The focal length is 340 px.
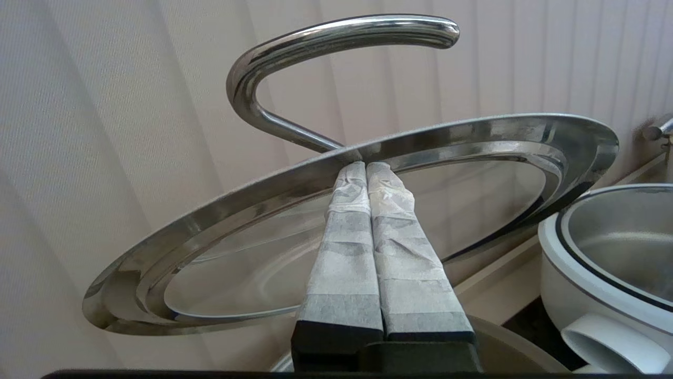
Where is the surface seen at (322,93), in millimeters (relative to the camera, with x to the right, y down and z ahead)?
(-17, -114, 390)

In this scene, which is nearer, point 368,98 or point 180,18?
point 180,18

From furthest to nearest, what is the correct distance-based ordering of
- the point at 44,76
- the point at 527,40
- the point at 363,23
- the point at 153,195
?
the point at 527,40 > the point at 153,195 > the point at 44,76 > the point at 363,23

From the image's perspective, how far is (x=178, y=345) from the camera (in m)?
0.396

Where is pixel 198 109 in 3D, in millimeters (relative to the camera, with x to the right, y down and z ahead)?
(-137, -85, 341)

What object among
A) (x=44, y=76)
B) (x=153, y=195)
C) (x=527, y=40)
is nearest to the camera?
(x=44, y=76)

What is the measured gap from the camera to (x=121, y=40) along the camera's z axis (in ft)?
0.974

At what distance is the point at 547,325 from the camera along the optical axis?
1.514ft

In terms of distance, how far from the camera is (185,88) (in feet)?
1.084

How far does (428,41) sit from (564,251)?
38.3cm

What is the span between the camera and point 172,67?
32.0 centimetres

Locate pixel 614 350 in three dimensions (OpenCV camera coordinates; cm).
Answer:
(26.5, 14.8, 32.8)

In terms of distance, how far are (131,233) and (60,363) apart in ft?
0.489

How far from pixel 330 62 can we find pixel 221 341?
1.164 feet

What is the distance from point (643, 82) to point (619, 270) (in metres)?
0.420

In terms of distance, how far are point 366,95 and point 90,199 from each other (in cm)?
30.8

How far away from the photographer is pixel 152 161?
337 mm

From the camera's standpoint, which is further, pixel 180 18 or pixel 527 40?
pixel 527 40

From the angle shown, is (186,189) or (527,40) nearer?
(186,189)

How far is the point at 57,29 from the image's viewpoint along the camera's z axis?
27.7 centimetres

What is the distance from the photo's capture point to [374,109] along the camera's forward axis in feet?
1.398

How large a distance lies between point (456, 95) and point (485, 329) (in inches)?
11.96

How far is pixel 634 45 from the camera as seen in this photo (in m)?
0.631
